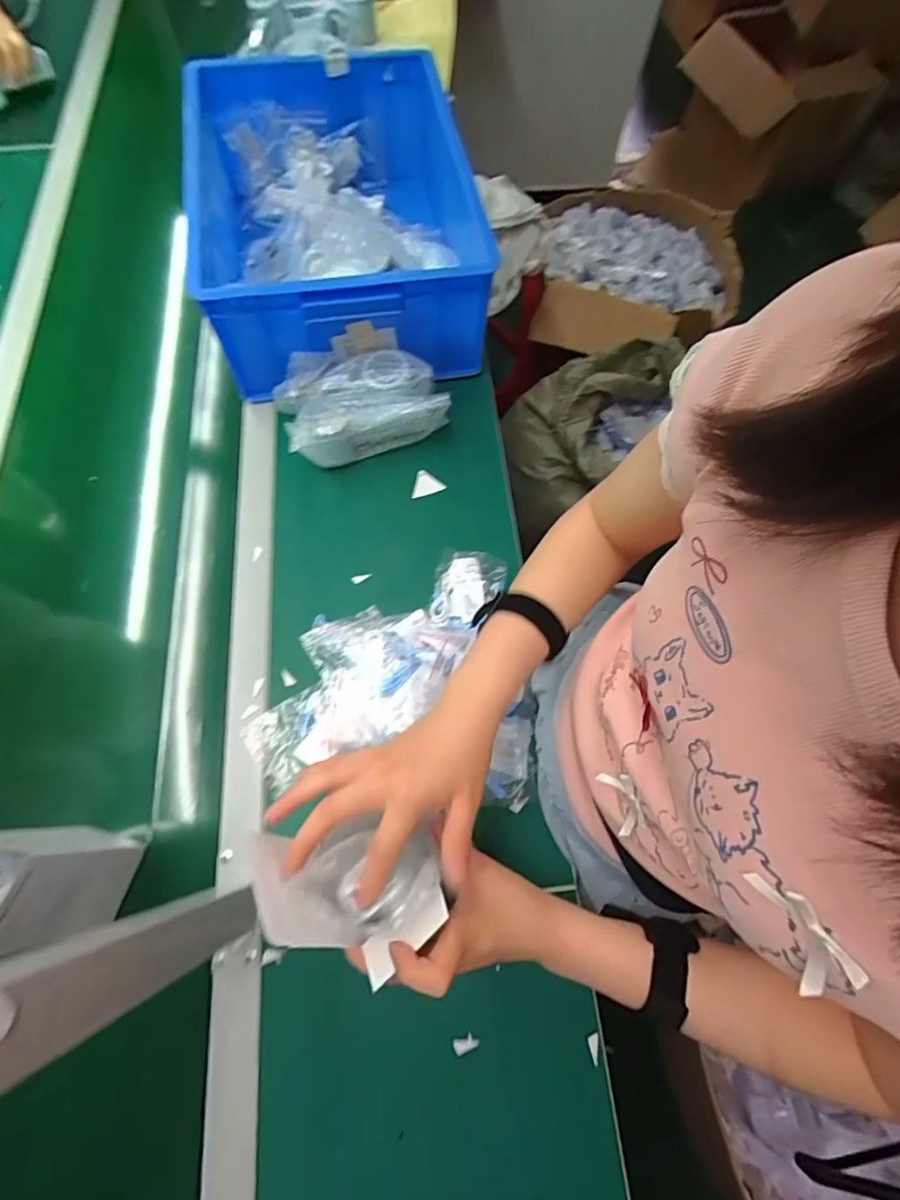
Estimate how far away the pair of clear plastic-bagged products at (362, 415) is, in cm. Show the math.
Edges: (274, 401), (450, 401)
Actual span ~ 22.6 cm
Span in the image = 450 - 274 = 176 px
Focal length ~ 520 px
Distance = focal length * actual span / span in the image = 520 * 22.6 / 176 = 66.8 cm
